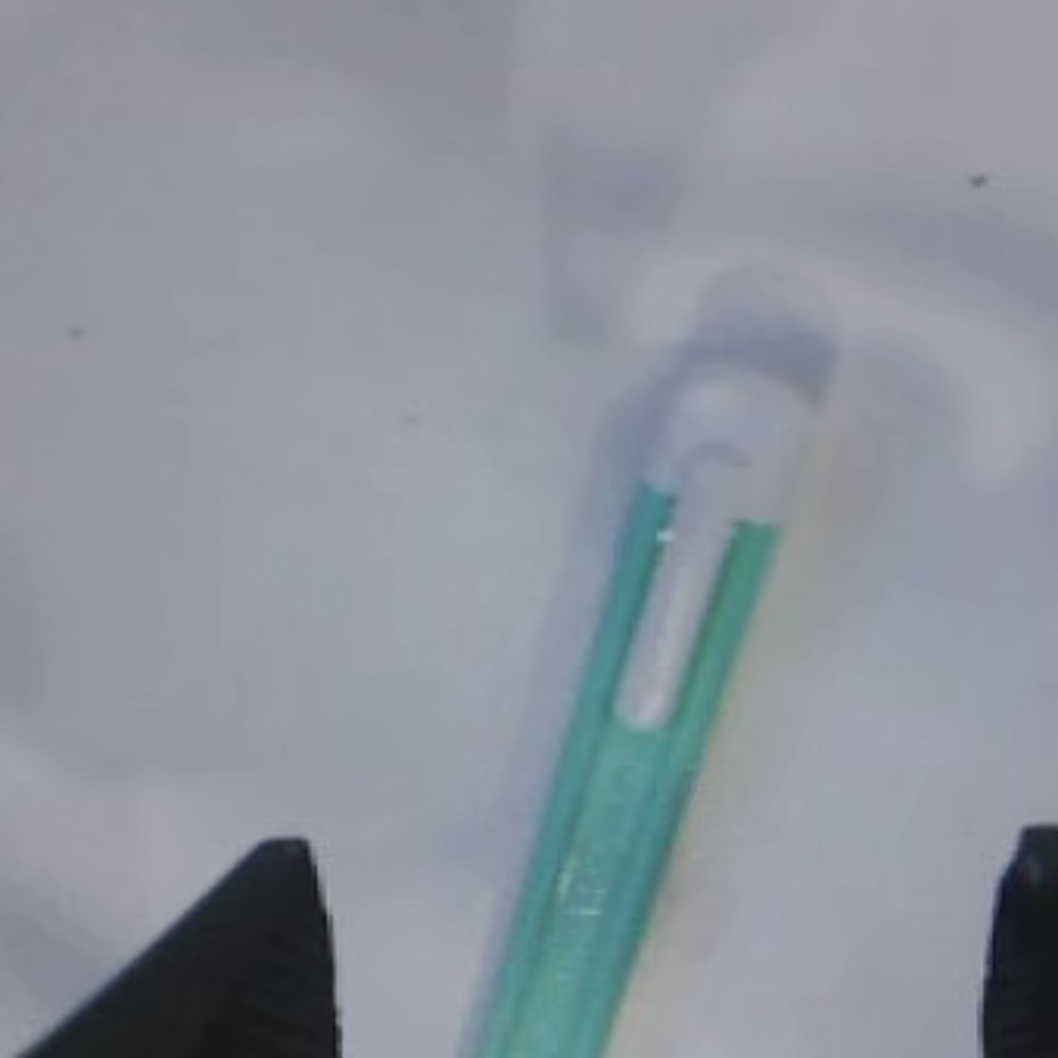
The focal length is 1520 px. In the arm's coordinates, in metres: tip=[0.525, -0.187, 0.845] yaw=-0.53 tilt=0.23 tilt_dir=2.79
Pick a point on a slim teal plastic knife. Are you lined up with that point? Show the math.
Slim teal plastic knife: at (695, 555)
Going straight down, the gripper lands at: (724, 651)
Offset right in the picture ≈ -0.002 m
Offset up in the picture ≈ 0.010 m
Picture right, in the arm's axes = (cos(yaw), sin(yaw)) = (cos(-0.53), sin(-0.53)) = (0.863, -0.506)
Picture up, in the arm's axes = (-sin(yaw), cos(yaw)) = (0.506, 0.863)
Move = offset right × picture right + offset up × picture up = -0.002 × (0.863, -0.506) + 0.010 × (0.506, 0.863) = (0.003, 0.010) m
New position = tip + move = (0.525, -0.187) + (0.003, 0.010) = (0.528, -0.177) m
Distance to move = √(0.003² + 0.010²) = 0.010 m
Lined up (within 0.02 m)? 0.010 < 0.02, so yes
